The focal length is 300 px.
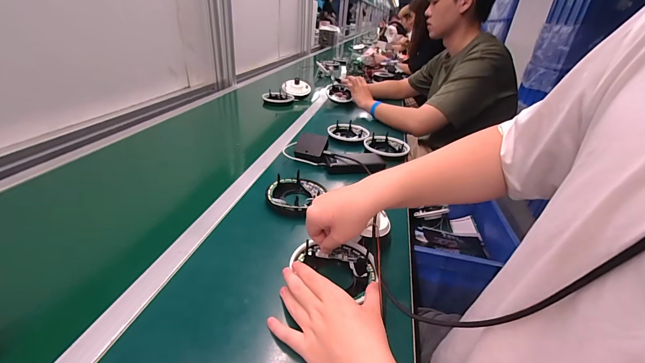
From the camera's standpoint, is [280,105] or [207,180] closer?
[280,105]

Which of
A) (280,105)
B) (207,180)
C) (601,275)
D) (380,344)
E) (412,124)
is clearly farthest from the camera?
(207,180)

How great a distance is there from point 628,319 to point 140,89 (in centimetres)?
143.8

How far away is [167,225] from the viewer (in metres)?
1.54

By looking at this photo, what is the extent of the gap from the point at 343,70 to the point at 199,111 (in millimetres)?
1052

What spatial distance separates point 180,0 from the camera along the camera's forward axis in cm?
118.3

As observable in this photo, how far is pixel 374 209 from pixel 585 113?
0.779ft

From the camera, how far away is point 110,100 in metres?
1.17

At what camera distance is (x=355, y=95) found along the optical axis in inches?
46.46

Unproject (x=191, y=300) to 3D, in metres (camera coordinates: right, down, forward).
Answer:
(-0.176, 0.160, 0.405)

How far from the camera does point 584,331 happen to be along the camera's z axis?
8.15 inches

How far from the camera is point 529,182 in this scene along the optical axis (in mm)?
372

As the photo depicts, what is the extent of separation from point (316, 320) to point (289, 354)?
0.05 m

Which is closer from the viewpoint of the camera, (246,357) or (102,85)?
(246,357)

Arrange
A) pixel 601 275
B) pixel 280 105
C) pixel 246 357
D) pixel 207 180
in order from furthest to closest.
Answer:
pixel 207 180
pixel 280 105
pixel 246 357
pixel 601 275

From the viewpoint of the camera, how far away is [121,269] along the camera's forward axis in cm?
140.9

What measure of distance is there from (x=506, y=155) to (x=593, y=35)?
205.1 cm

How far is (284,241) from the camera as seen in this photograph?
1.753 ft

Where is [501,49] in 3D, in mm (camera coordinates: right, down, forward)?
(576, -423, 968)

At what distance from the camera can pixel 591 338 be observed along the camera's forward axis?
201mm

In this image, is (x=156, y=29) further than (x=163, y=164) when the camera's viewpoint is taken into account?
No

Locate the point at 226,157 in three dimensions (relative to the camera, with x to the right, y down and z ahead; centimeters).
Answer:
(-55.1, -13.6, 173.8)

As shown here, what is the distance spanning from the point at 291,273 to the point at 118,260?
1.35 meters
